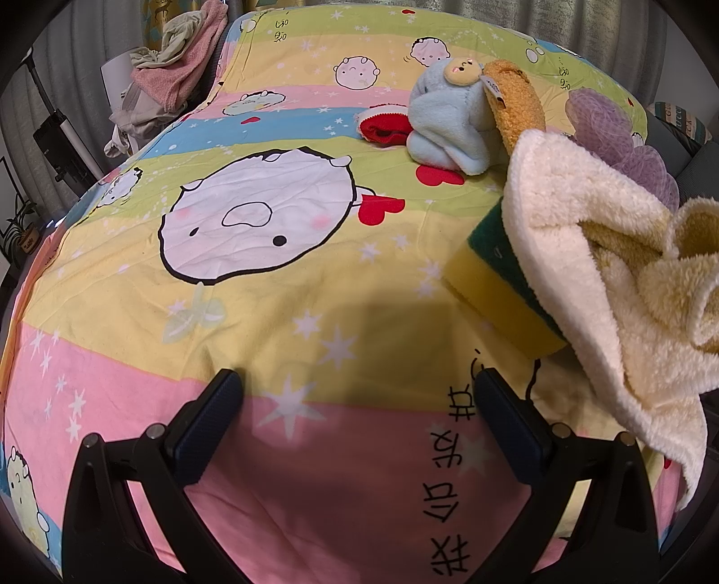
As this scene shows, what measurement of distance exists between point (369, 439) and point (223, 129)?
1.165 feet

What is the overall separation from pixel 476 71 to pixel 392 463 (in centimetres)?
23.0

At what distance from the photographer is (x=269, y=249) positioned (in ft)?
0.478

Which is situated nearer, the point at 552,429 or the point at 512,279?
the point at 552,429

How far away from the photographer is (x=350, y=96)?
1.099 ft

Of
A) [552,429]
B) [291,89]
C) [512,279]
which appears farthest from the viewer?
[291,89]

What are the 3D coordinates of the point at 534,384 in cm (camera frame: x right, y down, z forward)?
(7.8, 4.0, 10.0)

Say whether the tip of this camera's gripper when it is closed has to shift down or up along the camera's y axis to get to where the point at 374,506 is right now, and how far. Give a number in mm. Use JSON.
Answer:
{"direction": "down", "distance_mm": 39}

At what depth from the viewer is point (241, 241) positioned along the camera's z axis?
0.491 ft

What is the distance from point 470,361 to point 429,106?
0.172 meters

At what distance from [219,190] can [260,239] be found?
7.7cm

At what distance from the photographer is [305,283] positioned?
132 mm

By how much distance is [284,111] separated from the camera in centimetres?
29.4

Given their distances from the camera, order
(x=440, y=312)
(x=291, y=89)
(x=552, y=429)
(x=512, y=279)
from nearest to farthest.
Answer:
(x=552, y=429) < (x=512, y=279) < (x=440, y=312) < (x=291, y=89)

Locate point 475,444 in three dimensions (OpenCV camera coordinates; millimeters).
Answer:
(44, 57, 88)

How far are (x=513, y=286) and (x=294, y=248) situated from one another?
0.363ft

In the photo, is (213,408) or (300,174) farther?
(300,174)

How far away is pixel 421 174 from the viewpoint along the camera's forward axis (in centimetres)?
19.7

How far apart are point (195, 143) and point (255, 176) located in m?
0.144

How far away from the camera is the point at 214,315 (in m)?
0.119

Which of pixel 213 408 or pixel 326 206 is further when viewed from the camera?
pixel 326 206

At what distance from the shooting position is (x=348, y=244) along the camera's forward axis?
148mm

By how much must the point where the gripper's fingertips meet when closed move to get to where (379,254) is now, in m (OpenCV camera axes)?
(0.011, -0.055, 0.014)

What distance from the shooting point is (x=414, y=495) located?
0.251 ft

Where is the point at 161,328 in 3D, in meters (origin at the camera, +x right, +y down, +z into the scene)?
(-0.101, 0.017, 0.113)

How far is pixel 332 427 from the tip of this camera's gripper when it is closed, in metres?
0.041

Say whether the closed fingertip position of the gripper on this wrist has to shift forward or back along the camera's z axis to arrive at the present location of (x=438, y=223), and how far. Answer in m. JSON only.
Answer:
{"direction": "forward", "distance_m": 0.030}
